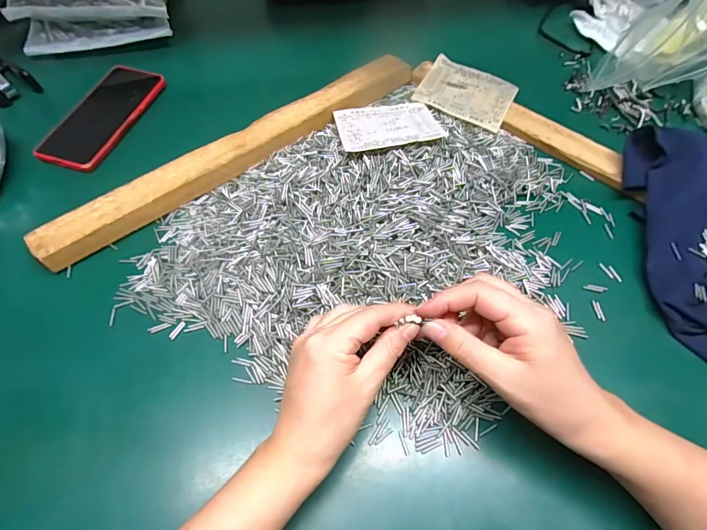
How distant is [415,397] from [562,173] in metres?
0.297

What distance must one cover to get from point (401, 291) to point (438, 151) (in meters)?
0.168

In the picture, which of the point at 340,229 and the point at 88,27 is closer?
the point at 340,229

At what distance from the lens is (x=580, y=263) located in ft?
1.264

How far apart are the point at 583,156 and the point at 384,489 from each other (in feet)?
1.286

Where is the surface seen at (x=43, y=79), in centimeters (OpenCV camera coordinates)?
(-41.4, -24.9, 54.0)

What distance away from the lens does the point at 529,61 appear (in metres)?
0.564

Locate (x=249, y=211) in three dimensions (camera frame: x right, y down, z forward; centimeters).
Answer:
(-10.5, -5.4, 40.8)

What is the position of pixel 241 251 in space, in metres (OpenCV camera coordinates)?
(-0.108, -0.013, 0.389)

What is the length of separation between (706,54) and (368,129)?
39.9 cm

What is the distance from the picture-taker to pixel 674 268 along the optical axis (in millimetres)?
368

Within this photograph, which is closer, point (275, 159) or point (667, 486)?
point (667, 486)

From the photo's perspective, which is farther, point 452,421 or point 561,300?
point 561,300

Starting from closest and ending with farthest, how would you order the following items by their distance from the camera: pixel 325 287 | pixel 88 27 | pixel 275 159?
1. pixel 325 287
2. pixel 275 159
3. pixel 88 27

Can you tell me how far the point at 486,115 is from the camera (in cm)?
47.2

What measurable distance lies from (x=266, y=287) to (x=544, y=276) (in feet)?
0.847

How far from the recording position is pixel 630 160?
411 mm

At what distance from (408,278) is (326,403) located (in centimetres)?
15.1

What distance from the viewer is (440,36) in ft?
2.082

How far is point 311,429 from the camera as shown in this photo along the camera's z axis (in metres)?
0.244

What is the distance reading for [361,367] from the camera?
0.259 meters

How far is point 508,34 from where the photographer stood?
60.0cm

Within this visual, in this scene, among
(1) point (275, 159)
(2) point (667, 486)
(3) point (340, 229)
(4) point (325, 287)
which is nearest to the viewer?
(2) point (667, 486)
